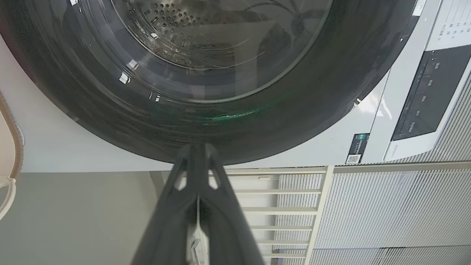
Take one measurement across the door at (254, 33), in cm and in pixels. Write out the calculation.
Actual size ≈ 49.5 cm
Opposite edges: (0, 33), (410, 33)
Size in pixels = 410 − 0 = 410 px
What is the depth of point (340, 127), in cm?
46.8
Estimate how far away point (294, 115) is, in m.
0.405
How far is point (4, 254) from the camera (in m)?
0.618
